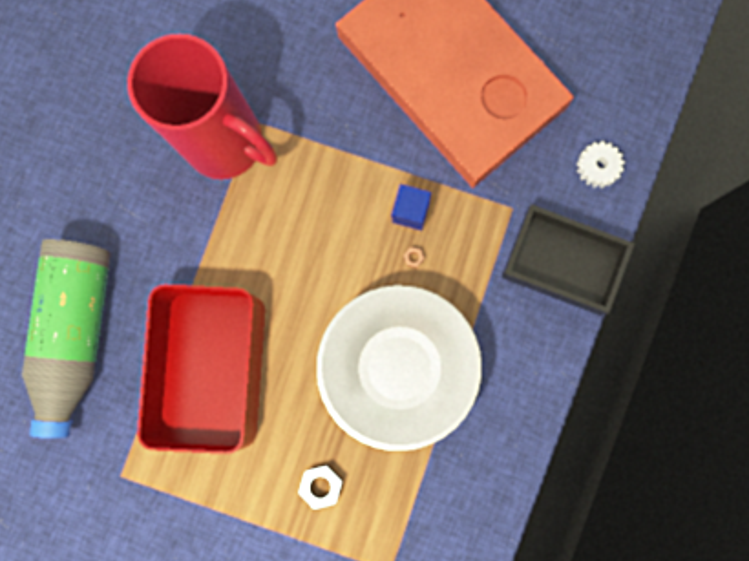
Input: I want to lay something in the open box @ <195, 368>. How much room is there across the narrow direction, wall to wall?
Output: 8.5 cm
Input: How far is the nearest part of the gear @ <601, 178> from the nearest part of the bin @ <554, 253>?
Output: 4.5 cm
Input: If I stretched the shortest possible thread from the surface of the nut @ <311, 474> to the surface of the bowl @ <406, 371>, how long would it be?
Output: 4.6 cm
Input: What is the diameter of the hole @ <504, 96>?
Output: 4.3 cm
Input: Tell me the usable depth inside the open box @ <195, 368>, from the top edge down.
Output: 4.2 cm
